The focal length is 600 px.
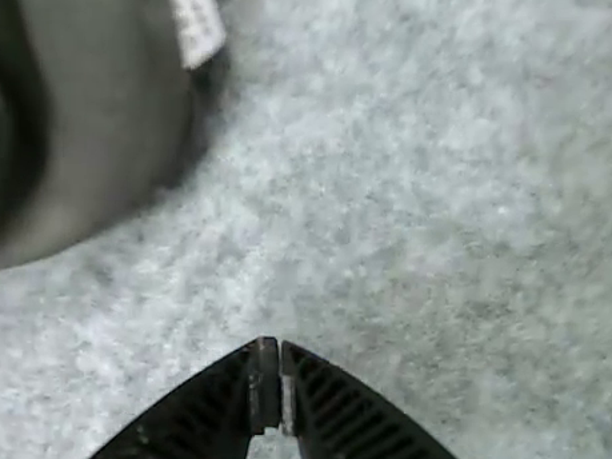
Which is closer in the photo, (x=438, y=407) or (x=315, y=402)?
(x=315, y=402)

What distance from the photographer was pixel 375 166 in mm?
123

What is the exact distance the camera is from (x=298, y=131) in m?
0.121

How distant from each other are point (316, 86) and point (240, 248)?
0.117 feet

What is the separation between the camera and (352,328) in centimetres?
12.9

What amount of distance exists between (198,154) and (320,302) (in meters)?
0.039

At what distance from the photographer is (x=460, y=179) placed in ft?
0.406

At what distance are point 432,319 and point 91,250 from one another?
2.86 inches

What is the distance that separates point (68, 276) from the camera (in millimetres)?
125

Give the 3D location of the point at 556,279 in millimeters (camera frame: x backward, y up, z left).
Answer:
(-128, -11, -53)

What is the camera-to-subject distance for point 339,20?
4.61 inches

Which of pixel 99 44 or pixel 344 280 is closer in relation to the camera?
pixel 99 44

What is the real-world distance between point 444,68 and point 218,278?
62 mm

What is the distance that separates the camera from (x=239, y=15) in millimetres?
117

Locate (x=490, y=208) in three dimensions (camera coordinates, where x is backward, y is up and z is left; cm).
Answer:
(-12.5, 0.4, -3.8)

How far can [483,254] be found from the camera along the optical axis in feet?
0.415

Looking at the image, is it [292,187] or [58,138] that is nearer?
[58,138]

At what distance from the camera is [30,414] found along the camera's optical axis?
0.427ft

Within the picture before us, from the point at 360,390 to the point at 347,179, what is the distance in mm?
42

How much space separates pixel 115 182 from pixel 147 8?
2.8 centimetres

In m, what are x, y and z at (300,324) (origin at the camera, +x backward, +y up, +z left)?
(-0.128, -0.020, 0.001)
